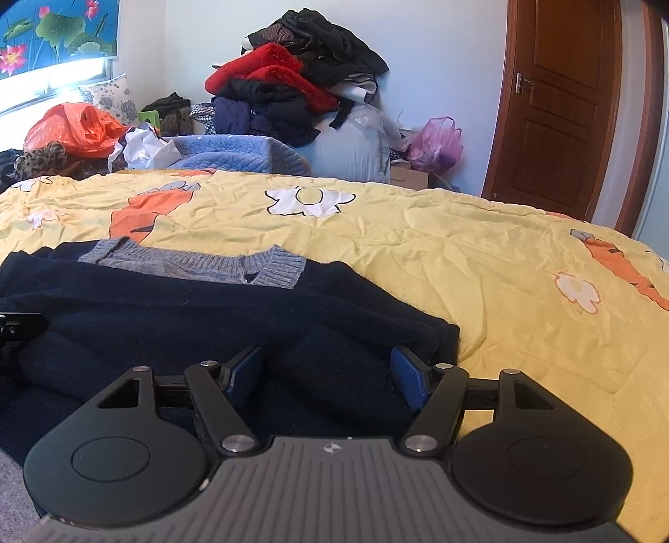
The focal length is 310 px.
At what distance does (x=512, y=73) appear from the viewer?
136.3cm

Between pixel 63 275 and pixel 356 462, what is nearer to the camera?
pixel 356 462

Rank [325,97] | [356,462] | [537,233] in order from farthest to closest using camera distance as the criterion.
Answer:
[325,97]
[537,233]
[356,462]

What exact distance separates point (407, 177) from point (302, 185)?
1.349m

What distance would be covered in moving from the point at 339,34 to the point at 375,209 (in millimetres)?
1652

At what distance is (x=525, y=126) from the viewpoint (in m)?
1.523

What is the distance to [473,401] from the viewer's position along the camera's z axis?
0.082m

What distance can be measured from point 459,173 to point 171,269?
2032 millimetres

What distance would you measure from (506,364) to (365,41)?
2119 millimetres

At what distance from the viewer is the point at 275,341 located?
140 mm

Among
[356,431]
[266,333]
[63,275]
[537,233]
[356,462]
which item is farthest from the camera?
[537,233]

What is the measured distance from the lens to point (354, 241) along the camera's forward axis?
26.0 cm

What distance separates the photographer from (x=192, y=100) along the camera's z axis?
2.077m

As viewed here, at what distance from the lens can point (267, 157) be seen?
0.593 meters

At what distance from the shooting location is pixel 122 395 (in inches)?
2.77

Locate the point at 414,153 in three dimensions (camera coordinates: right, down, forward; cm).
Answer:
(46.6, -70.4, 158.9)

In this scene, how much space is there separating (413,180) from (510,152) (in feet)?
2.504

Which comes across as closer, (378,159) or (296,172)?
(296,172)

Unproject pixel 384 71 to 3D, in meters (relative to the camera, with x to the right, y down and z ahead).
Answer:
(0.342, -1.318, 1.629)

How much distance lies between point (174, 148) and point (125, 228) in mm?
444

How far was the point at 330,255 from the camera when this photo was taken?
0.805 ft

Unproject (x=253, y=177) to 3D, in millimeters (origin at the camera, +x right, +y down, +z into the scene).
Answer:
(-109, -143, 412)

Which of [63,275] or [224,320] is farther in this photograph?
[63,275]
